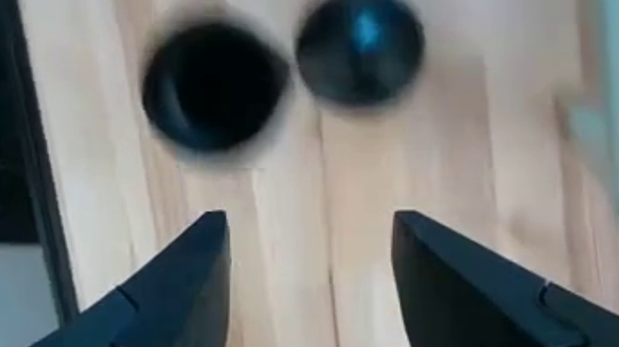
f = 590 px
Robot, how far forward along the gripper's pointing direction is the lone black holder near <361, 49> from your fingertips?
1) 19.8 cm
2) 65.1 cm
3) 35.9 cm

1

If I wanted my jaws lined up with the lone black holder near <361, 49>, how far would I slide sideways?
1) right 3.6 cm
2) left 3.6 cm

1

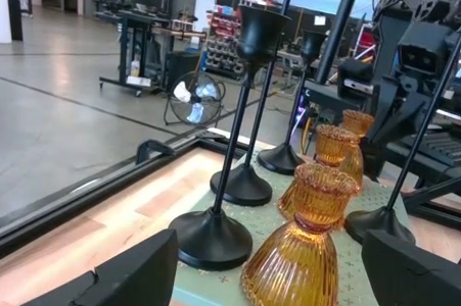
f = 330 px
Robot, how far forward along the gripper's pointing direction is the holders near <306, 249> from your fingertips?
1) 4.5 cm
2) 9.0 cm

2

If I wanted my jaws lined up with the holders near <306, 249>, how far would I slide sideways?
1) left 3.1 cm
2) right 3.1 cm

2

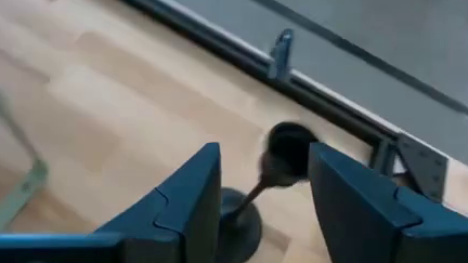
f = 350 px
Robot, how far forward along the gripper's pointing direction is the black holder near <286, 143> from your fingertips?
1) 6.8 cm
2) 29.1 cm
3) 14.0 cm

1

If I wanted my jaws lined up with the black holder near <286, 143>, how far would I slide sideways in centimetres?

right 1.3 cm

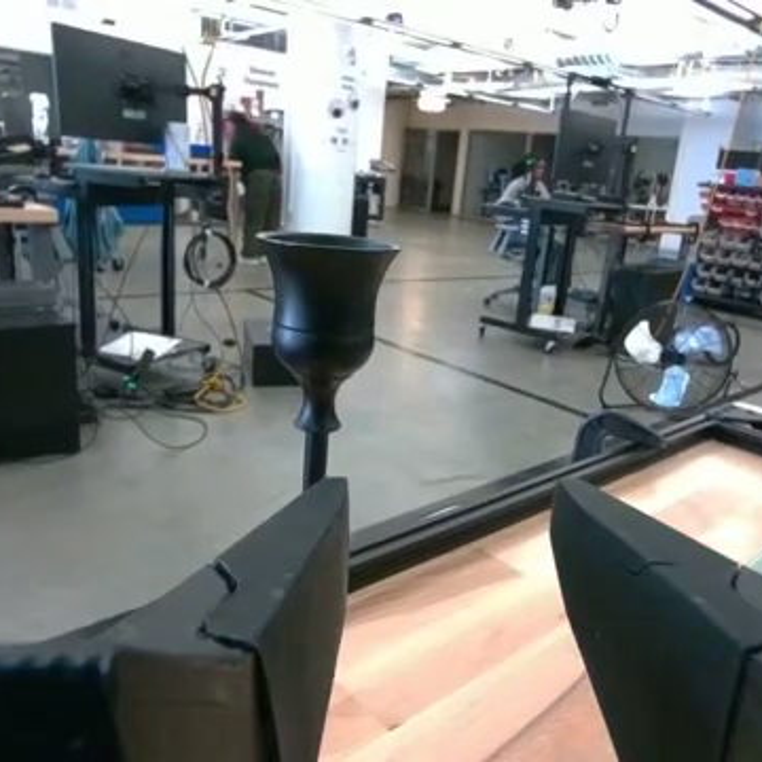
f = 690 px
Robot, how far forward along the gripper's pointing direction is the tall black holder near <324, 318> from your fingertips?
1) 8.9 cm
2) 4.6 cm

2

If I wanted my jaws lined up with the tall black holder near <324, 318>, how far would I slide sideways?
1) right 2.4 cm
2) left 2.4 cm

2

